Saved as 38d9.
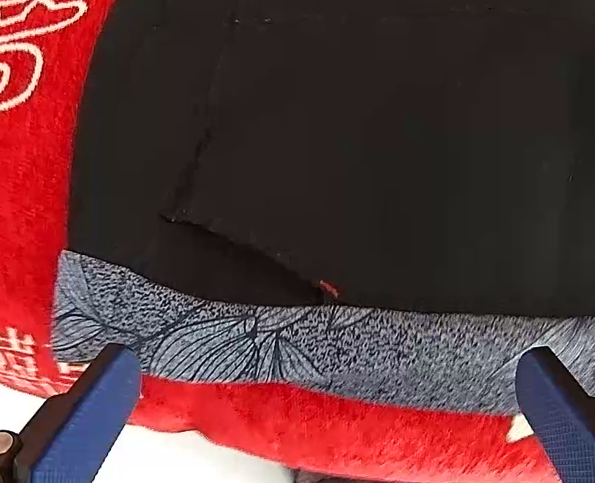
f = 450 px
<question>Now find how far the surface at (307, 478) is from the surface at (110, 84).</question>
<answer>About 653mm</answer>
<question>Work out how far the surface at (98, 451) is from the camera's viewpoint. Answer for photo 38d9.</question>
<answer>About 91mm</answer>
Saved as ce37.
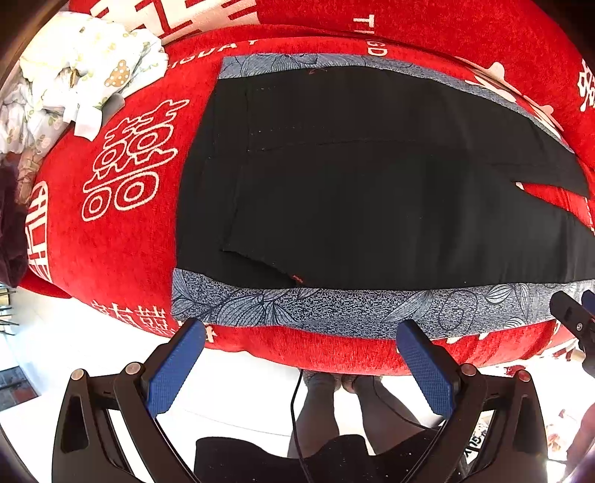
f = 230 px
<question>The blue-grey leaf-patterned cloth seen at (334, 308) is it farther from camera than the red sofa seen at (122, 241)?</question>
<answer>No</answer>
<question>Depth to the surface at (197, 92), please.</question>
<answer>About 237mm</answer>
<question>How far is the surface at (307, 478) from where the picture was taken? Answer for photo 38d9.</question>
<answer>About 656mm</answer>
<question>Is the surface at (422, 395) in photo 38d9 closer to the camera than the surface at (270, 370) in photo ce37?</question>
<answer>Yes</answer>
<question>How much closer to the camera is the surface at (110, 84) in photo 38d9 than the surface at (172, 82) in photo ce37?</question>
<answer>38mm</answer>
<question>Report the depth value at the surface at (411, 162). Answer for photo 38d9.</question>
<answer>About 188mm</answer>
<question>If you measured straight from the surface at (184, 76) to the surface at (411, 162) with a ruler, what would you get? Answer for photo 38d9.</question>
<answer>About 114mm</answer>
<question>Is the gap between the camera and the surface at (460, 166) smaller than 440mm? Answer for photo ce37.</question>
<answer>Yes</answer>
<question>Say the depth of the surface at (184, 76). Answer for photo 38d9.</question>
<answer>About 202mm</answer>
